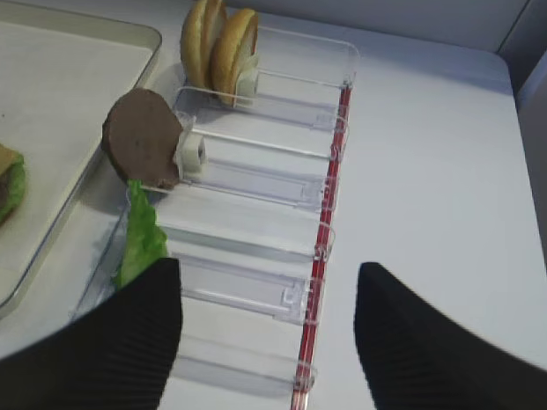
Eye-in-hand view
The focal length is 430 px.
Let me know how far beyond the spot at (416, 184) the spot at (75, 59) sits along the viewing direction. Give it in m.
About 0.071 m further away.
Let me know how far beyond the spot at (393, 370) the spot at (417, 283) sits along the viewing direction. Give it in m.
About 0.285 m further away.
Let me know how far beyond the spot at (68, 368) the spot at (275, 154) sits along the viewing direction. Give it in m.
About 0.383 m further away.
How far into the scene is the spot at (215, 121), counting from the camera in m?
Approximately 0.468 m.
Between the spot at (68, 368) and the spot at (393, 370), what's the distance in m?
Around 0.063 m, point to point.
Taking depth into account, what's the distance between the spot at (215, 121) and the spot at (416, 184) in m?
Close to 0.222 m.
